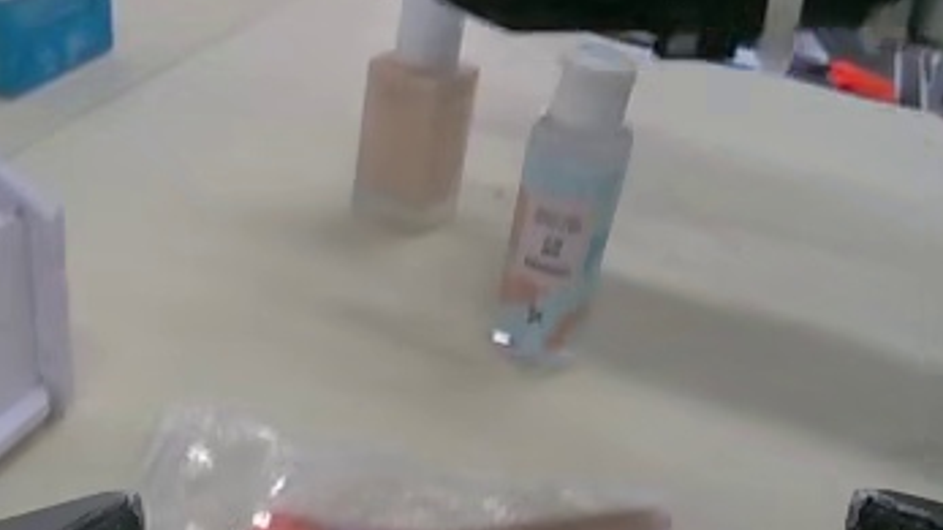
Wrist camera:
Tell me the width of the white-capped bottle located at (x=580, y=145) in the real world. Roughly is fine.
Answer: 3 centimetres
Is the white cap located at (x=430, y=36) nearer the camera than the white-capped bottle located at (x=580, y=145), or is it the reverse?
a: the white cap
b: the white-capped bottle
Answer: b
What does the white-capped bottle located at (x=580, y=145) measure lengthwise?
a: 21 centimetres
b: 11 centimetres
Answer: b
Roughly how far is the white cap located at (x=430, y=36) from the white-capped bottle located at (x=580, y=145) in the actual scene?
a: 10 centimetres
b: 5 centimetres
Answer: a
